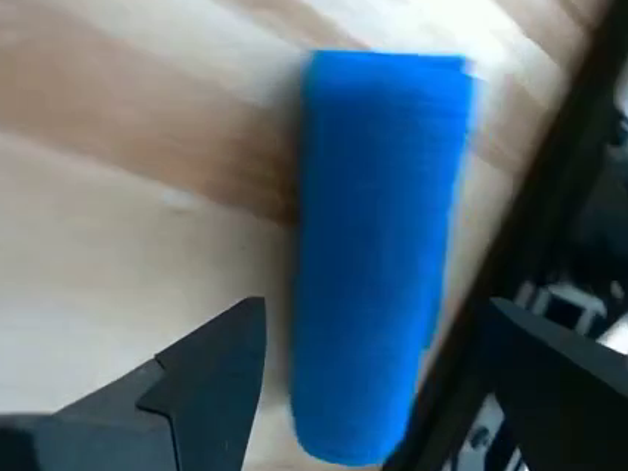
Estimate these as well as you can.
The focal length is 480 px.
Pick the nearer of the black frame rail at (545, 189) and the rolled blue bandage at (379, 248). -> The rolled blue bandage
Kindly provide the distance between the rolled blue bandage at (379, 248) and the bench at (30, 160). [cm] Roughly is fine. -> 8 centimetres
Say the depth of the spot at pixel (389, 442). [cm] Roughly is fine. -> 13 centimetres
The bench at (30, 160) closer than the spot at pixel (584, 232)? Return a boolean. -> True
